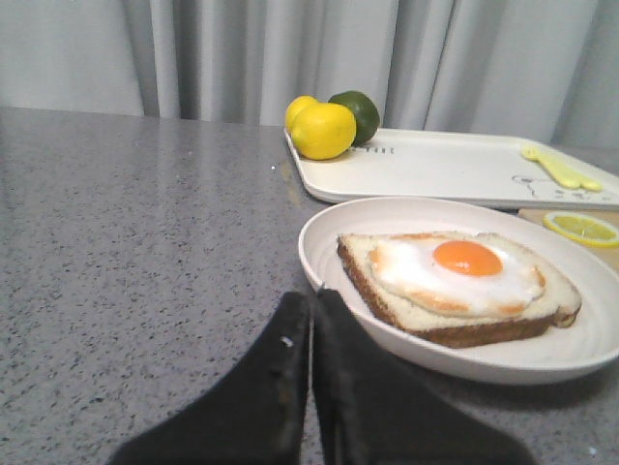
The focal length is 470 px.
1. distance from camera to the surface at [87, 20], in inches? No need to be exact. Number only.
24
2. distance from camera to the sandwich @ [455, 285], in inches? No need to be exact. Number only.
11
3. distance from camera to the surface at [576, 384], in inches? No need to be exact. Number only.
9
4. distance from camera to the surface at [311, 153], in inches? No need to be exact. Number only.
21
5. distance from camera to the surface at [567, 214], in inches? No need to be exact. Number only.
16
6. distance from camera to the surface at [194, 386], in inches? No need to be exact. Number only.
8
